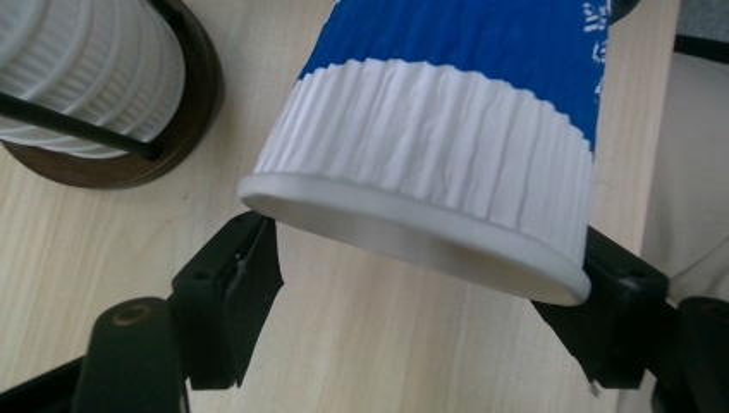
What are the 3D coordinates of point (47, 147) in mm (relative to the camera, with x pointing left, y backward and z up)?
(130, -151, 24)

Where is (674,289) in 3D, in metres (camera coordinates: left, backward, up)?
(-0.253, -0.303, -0.068)

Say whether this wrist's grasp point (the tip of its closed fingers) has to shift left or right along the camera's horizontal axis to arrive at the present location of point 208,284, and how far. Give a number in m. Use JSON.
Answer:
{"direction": "left", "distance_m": 0.037}

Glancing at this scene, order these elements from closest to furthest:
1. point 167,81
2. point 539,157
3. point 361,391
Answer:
point 539,157 → point 167,81 → point 361,391

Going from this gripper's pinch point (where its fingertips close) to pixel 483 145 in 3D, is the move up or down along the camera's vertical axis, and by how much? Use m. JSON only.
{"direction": "up", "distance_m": 0.017}

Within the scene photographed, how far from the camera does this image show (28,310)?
7.07 inches

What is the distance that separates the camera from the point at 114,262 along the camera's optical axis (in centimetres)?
18.2

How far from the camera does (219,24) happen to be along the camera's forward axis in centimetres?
19.0

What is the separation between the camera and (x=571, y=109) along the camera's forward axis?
0.201 ft

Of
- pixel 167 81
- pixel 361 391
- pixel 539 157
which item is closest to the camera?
pixel 539 157

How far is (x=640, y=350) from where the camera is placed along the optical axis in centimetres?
6.9

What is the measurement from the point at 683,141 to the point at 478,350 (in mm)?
233

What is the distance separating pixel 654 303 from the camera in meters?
0.065

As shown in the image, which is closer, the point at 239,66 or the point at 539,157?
the point at 539,157

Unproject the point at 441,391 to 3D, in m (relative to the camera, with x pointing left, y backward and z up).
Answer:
(-0.037, -0.183, -0.091)

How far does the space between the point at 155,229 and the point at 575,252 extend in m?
0.184

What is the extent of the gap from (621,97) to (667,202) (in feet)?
0.455

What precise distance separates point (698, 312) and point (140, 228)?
20.7 cm

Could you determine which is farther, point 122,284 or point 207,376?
point 122,284

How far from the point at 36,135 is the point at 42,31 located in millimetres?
48

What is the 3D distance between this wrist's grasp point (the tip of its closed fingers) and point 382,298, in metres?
0.081

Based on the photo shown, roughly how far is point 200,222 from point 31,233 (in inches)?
3.22

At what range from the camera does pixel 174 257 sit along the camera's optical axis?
0.601ft

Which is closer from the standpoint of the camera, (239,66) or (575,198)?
(575,198)

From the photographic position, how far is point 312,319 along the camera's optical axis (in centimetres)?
18.4

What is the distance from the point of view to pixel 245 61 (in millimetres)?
190

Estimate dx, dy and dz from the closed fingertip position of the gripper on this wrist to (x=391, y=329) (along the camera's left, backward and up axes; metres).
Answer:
(-0.003, -0.071, -0.053)
